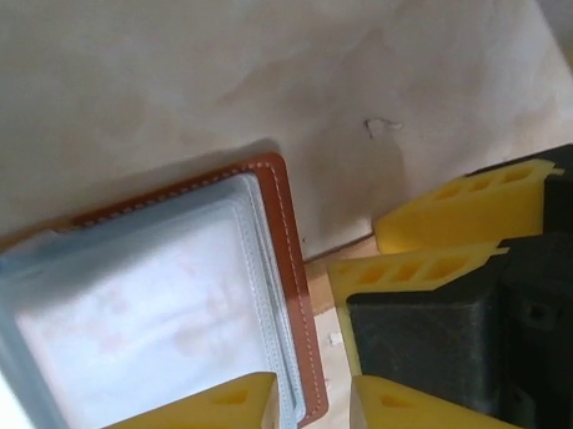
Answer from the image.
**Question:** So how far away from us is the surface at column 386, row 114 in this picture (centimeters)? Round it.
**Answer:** About 16 cm from the camera.

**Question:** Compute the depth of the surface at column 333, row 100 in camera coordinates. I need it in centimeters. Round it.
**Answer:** It's 15 cm away.

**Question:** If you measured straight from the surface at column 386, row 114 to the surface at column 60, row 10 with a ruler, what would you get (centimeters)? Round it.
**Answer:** 10 cm

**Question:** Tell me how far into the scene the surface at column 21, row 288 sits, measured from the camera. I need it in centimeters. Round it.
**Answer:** It's roughly 11 cm from the lens.

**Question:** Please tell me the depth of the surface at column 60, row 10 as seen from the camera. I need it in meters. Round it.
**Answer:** 0.11 m, roughly.

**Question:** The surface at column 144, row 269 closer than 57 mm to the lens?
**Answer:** No.

